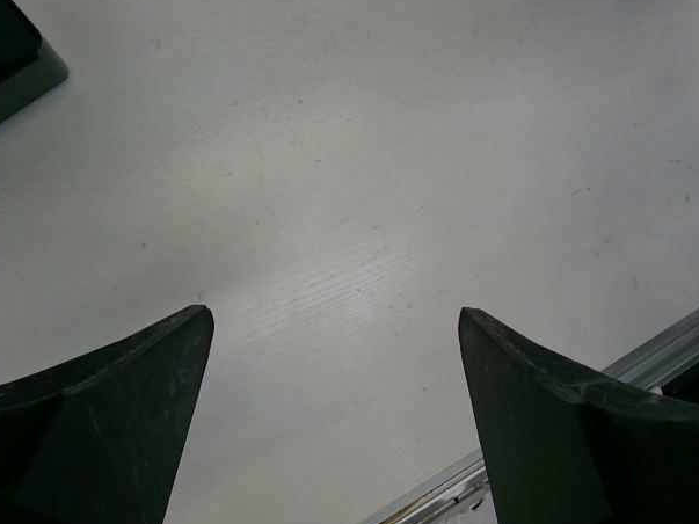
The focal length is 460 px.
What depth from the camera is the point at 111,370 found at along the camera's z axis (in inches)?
3.59

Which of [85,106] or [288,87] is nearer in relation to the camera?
[85,106]

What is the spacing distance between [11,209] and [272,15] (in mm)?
190

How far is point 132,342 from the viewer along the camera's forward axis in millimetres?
109

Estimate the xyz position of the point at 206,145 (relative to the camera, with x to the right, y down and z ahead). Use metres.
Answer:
(-0.087, -0.071, 0.278)

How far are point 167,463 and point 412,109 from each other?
27.2 cm

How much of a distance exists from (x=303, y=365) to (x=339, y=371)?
1.04 inches

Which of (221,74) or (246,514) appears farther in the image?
(246,514)

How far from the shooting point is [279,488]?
1.017 ft

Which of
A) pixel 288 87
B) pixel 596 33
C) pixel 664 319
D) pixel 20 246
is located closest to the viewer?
pixel 20 246

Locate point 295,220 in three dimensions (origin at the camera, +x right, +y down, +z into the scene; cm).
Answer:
(-3.6, -2.7, 29.9)

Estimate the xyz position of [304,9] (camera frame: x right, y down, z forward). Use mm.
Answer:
(-29, -161, 290)

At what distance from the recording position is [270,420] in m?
0.304

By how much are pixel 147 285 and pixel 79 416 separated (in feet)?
0.682

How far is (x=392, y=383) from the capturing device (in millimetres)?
331

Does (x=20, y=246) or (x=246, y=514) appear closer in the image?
(x=20, y=246)

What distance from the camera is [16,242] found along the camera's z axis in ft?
0.821

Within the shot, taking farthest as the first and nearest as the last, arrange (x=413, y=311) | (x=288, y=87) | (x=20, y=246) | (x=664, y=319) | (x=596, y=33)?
(x=664, y=319), (x=596, y=33), (x=413, y=311), (x=288, y=87), (x=20, y=246)

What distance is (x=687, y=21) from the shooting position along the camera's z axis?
394mm

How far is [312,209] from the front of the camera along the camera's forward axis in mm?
302

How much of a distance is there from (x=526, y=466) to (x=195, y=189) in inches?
9.56

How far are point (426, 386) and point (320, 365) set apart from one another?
0.279 ft

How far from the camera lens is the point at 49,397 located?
7.5 centimetres
